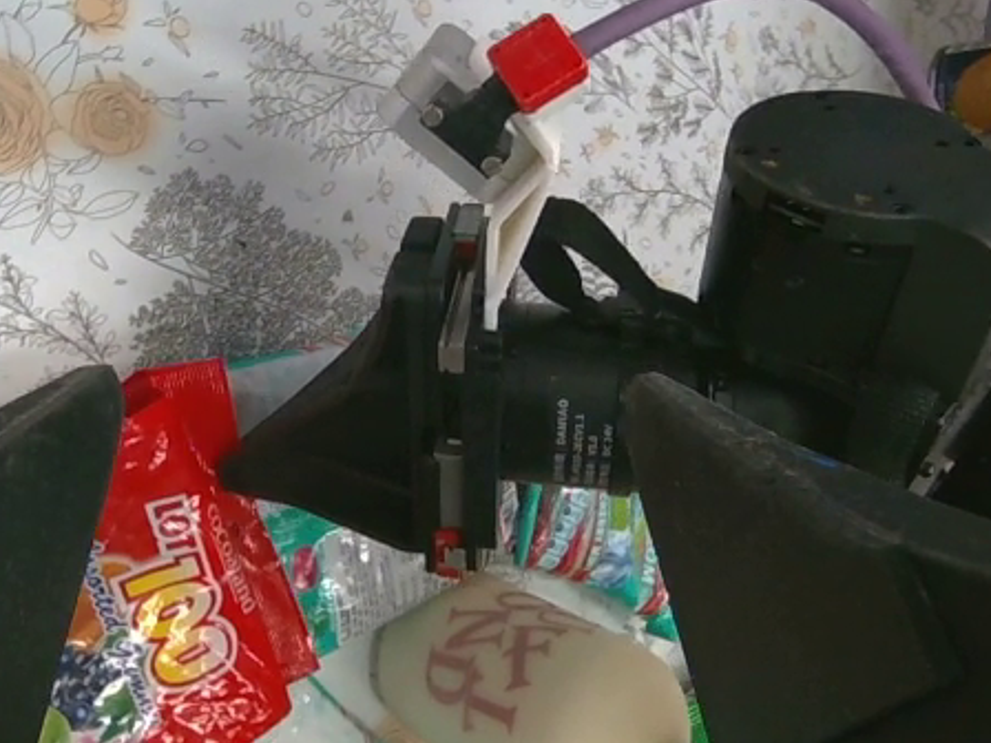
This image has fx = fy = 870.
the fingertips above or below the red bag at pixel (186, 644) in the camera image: Above
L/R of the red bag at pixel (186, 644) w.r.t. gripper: Left
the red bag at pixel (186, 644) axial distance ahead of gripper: 9 mm
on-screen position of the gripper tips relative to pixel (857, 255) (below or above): Below
